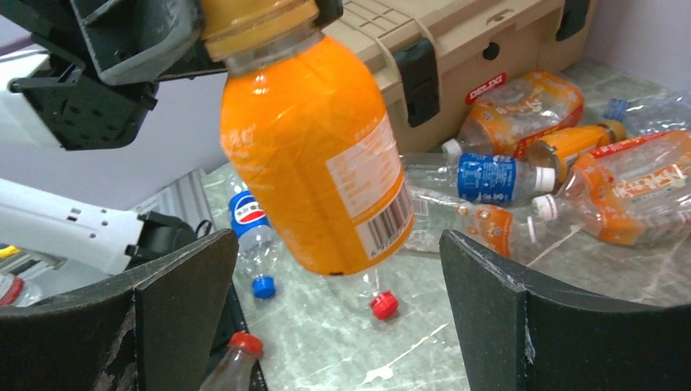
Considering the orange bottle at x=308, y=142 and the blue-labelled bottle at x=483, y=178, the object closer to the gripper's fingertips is the orange bottle.
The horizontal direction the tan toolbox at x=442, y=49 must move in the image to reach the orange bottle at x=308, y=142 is left.
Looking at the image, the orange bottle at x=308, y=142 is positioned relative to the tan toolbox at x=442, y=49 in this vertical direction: down.
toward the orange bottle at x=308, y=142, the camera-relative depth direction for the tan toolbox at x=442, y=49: closer
